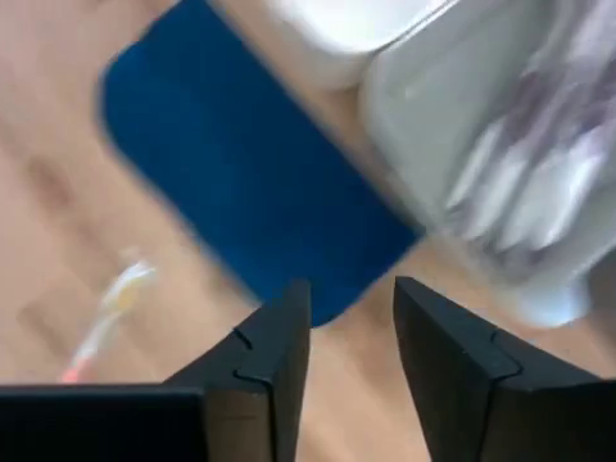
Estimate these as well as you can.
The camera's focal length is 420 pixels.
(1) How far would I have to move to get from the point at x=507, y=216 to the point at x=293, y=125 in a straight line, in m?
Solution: 0.131 metres.
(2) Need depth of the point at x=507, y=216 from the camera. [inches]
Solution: 8.8 inches.
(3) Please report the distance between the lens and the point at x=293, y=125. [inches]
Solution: 9.7 inches.
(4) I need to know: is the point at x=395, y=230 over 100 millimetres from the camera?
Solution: Yes.
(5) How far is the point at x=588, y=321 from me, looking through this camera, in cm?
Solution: 25.5 centimetres.
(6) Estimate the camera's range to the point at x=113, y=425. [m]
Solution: 0.035 metres.
